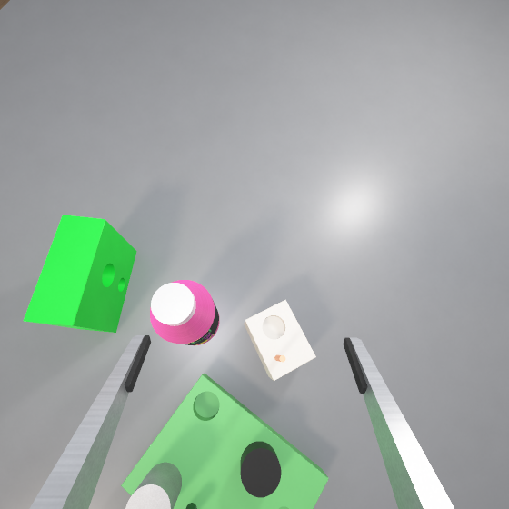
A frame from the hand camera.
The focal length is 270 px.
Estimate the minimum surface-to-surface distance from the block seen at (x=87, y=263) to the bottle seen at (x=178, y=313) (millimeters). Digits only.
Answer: 58
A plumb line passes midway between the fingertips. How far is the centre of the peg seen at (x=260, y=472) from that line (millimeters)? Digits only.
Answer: 103
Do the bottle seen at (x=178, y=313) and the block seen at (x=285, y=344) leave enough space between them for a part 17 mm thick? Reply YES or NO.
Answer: YES
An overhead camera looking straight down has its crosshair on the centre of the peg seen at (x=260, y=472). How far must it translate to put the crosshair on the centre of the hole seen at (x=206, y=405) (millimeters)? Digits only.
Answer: 69
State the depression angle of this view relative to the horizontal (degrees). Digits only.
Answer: 70
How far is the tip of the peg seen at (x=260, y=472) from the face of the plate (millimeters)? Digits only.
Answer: 20
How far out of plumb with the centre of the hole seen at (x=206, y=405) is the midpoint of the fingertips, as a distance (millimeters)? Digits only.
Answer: 64
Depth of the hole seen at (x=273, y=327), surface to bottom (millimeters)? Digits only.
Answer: 8
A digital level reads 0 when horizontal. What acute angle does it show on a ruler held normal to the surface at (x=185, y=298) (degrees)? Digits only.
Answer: 90
